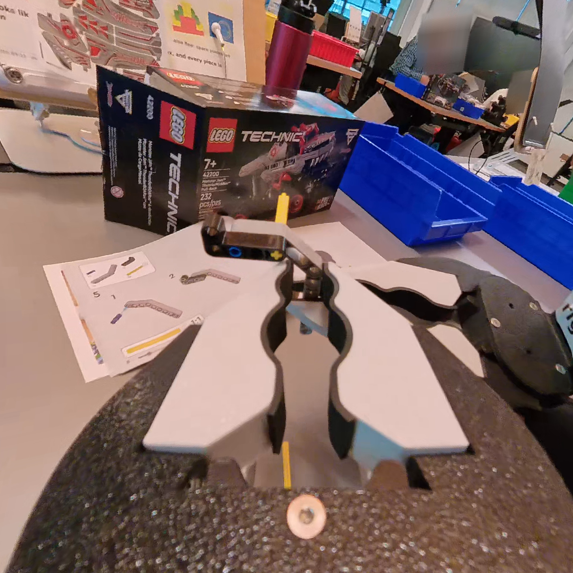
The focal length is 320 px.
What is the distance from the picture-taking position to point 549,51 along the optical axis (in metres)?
0.960

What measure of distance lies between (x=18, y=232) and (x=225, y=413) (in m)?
0.336

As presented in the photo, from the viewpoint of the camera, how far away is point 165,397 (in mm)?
75

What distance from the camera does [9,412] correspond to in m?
0.198

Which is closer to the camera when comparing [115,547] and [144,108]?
[115,547]

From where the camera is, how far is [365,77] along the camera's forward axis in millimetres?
3593

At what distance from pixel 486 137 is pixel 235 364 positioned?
496.0 centimetres

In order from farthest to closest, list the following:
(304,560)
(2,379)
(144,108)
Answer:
(144,108)
(2,379)
(304,560)

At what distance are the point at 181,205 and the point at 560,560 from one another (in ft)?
1.138

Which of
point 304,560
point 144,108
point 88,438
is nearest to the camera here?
point 304,560

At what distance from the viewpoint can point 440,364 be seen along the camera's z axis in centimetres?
8.0

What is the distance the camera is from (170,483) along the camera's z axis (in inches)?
2.29

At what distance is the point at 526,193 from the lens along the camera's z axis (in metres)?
0.777

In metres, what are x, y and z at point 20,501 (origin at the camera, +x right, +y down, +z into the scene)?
(-0.135, 0.110, 0.168)

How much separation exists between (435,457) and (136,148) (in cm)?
33.5

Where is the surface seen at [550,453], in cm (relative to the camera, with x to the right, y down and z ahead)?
(19.6, 12.4, 21.7)

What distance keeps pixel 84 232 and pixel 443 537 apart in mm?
372

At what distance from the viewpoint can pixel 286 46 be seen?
499 millimetres

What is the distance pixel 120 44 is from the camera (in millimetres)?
339

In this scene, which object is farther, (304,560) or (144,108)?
(144,108)

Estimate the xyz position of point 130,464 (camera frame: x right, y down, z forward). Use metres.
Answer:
(-0.029, 0.034, 0.061)

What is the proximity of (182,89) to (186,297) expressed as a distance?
0.181m
